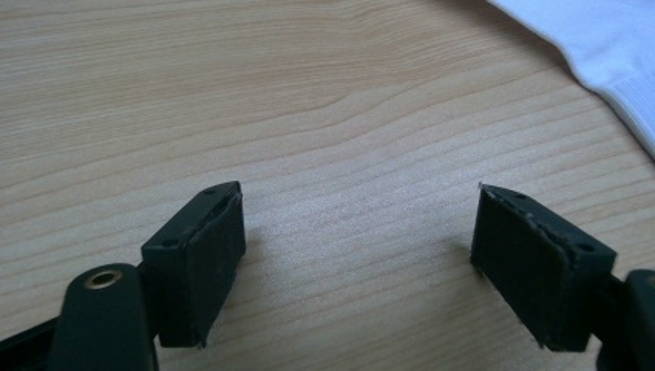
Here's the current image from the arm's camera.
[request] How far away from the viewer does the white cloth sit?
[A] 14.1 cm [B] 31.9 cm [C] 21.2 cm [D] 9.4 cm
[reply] A
